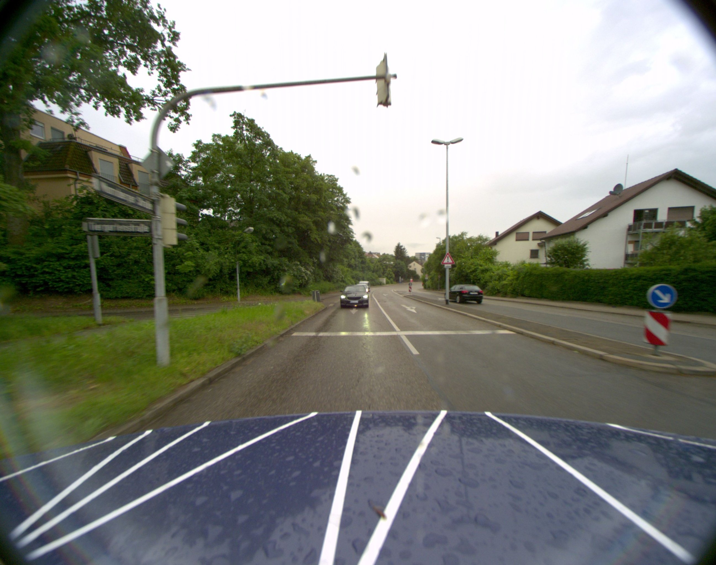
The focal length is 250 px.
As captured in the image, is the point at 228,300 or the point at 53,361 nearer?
the point at 53,361

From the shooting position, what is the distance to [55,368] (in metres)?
3.80

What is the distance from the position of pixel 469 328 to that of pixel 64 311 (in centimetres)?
1994

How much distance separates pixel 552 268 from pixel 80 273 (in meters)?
31.3

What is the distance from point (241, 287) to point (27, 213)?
13.6 metres

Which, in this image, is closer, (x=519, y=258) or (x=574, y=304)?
(x=574, y=304)

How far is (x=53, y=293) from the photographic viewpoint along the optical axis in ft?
44.2

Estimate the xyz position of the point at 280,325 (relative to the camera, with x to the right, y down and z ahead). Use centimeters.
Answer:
(-258, 132, 826)

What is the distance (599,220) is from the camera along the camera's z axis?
2566cm

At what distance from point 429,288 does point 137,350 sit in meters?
57.3

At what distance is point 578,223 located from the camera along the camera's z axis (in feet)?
94.6

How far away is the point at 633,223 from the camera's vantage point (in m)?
25.2

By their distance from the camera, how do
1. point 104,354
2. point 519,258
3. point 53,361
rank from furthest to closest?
point 519,258 > point 104,354 > point 53,361

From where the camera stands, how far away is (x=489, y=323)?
9.47 meters

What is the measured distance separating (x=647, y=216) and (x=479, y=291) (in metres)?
23.4

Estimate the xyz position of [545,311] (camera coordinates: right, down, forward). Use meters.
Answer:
(11.18, 1.54, 15.07)

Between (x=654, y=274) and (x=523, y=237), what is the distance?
1295 inches

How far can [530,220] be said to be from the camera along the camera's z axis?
40.5 metres

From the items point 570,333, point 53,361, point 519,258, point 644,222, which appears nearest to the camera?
point 53,361

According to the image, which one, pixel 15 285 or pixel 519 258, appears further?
pixel 519 258

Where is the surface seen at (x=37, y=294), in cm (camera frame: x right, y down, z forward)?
(-1684, 47, 1317)

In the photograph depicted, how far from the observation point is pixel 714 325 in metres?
9.43

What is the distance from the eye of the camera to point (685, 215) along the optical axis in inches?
948
